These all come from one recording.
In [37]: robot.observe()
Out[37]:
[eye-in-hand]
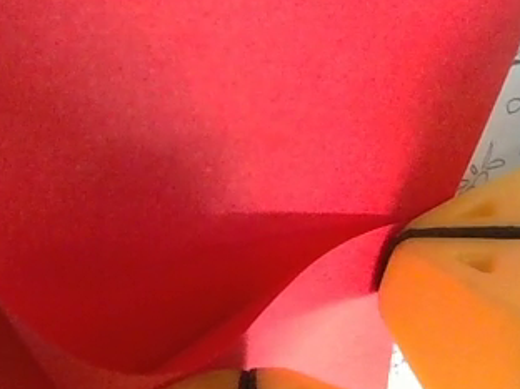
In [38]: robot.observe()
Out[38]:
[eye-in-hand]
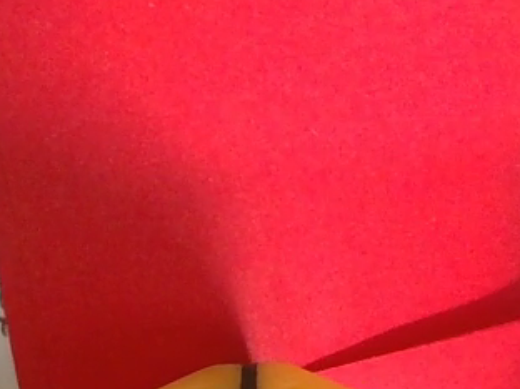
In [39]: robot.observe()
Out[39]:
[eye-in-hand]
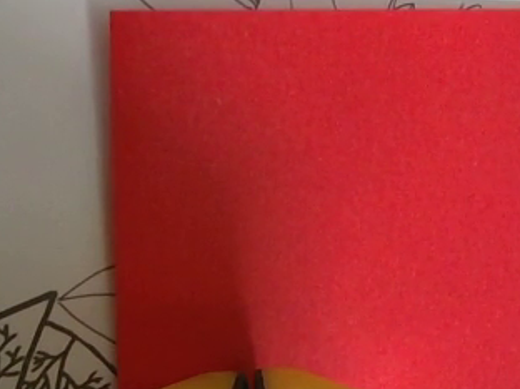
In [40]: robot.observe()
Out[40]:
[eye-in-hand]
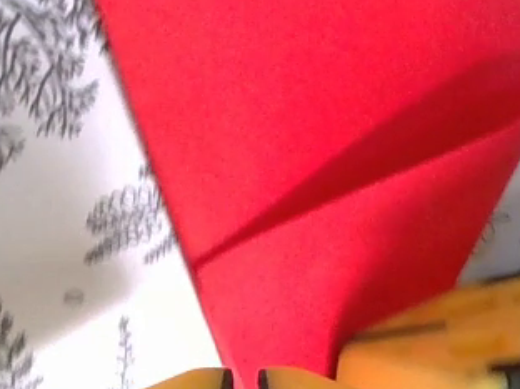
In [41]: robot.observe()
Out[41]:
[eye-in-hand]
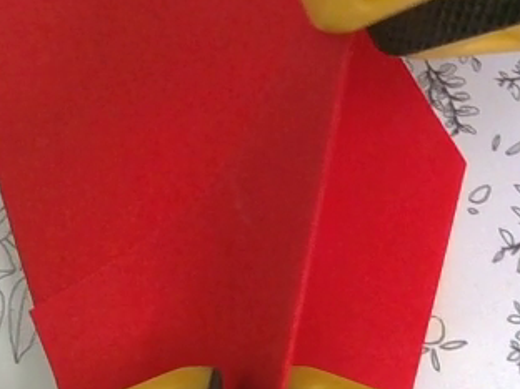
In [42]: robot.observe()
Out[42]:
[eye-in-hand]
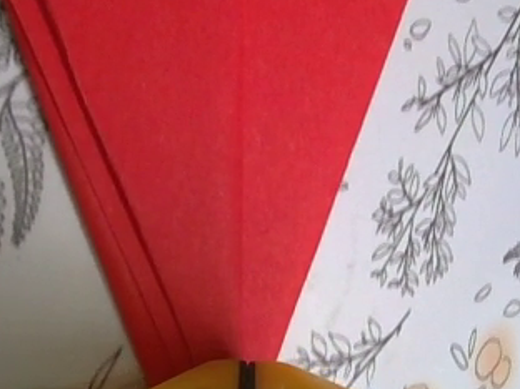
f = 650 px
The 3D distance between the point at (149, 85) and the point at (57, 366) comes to four centimetres.
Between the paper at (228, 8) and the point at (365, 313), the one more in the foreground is the paper at (228, 8).
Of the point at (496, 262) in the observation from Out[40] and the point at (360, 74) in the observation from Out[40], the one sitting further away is the point at (496, 262) in the observation from Out[40].
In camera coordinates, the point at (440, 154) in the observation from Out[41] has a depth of fourteen centimetres.
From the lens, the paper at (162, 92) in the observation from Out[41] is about fourteen centimetres away.
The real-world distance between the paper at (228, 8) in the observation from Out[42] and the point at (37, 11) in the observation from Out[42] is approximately three centimetres.
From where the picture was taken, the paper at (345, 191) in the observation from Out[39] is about ten centimetres away.
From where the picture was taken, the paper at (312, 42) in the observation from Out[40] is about twelve centimetres away.
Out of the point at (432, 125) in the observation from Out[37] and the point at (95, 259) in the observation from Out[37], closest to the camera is the point at (95, 259) in the observation from Out[37].
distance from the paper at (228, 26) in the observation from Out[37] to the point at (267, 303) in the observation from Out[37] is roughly four centimetres
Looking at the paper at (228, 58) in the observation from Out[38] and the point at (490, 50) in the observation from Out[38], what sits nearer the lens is the paper at (228, 58) in the observation from Out[38].
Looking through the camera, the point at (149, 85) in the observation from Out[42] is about eight centimetres away.
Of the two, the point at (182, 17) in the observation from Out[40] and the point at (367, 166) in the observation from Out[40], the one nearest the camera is the point at (182, 17) in the observation from Out[40].
